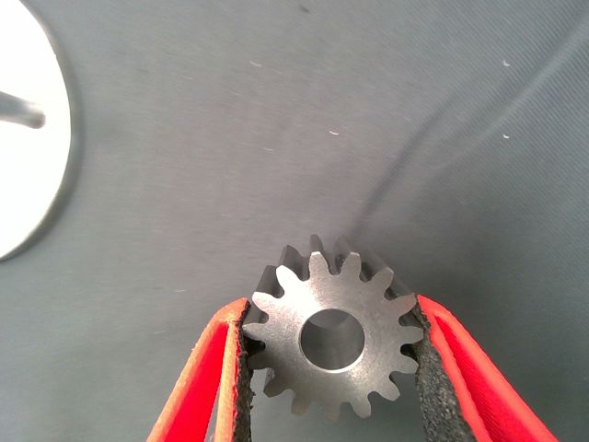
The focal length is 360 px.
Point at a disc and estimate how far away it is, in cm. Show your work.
Position in the image: (28, 138)
Edges: (40, 19), (40, 237)
Size in pixels = 237 - 19 = 218 px
Real size: about 9.4 cm
Depth = focal length * real size / size in pixels = 360 * 9.4 / 218 = 15.5 cm
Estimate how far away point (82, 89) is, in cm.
15.3
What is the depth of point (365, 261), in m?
0.092
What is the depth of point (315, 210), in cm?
14.1
